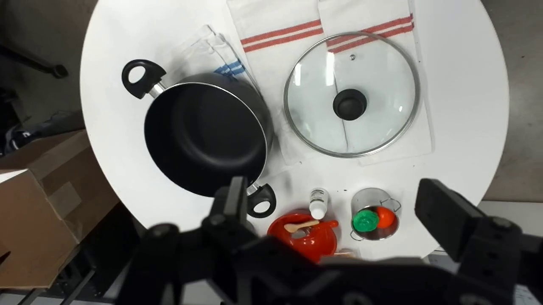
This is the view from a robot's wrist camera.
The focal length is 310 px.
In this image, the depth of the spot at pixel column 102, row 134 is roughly 75.2 centimeters.
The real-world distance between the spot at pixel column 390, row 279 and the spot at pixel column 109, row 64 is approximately 71.8 centimeters.
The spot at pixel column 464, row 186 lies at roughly 64.8 centimeters from the camera.
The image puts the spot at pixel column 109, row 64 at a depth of 65.7 centimeters.
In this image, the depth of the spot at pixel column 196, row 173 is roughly 70.5 centimeters.
